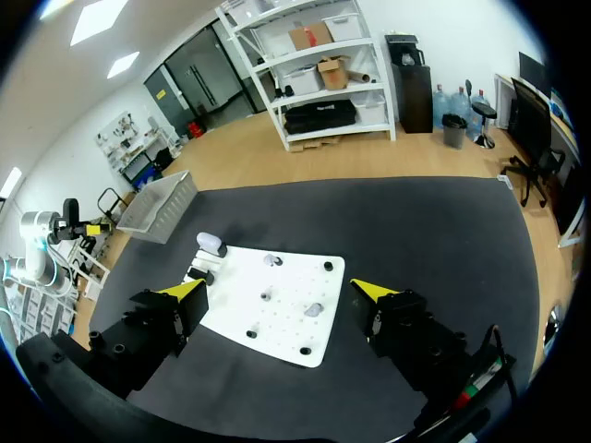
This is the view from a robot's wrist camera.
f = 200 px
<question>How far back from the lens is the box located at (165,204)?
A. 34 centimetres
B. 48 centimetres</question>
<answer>B</answer>
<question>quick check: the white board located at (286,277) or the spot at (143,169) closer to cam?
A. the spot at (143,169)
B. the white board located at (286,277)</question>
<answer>B</answer>
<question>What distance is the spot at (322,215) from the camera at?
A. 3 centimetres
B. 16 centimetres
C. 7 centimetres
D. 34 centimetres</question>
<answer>D</answer>
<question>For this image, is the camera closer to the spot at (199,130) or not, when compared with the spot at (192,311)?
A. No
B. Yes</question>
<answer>A</answer>
